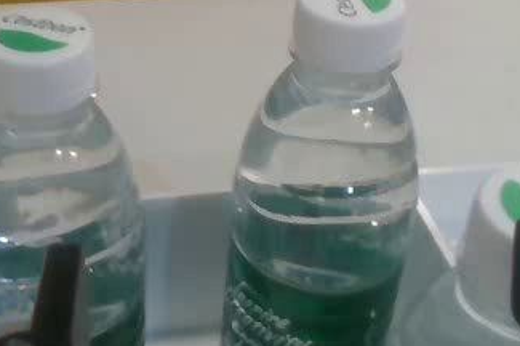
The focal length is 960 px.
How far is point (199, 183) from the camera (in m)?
0.508
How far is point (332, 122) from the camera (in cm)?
29.4
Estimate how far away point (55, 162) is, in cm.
27.4
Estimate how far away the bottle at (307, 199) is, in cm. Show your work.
Real span ≈ 5.7 cm
Edges: (235, 193), (415, 208)
Span in the image = √((415 − 235)² + (208 − 193)²) = 181 px
Depth = focal length × real span / span in the image = 960 × 5.7 / 181 = 30.2 cm
